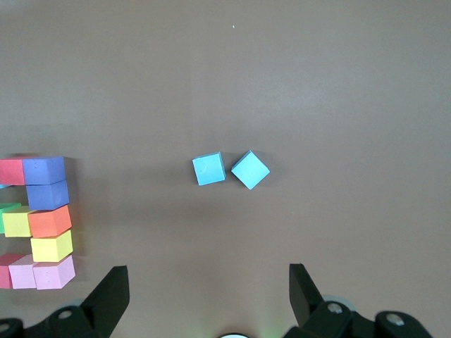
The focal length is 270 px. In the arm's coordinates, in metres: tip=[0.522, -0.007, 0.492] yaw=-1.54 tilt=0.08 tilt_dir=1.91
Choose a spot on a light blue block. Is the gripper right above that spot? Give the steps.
Light blue block: pixel (249, 169)
Spot straight below the gripper: (236, 168)
Offset right in the picture ≈ 0.029 m
Offset up in the picture ≈ -0.001 m
Picture right, in the arm's axes = (cos(yaw), sin(yaw)) = (cos(-1.54), sin(-1.54)) = (0.031, -1.000)
Picture up, in the arm's axes = (-sin(yaw), cos(yaw)) = (1.000, 0.031)
Move = offset right × picture right + offset up × picture up = 0.029 × (0.031, -1.000) + (-0.001) × (1.000, 0.031) = (0.000, -0.029) m
Target = tip + move = (0.522, -0.007) + (0.000, -0.029) = (0.522, -0.036) m
Distance to move = √(0.000² + (-0.029)²) = 0.029 m
Lined up (within 0.02 m)? 0.029 ≥ 0.02, so no
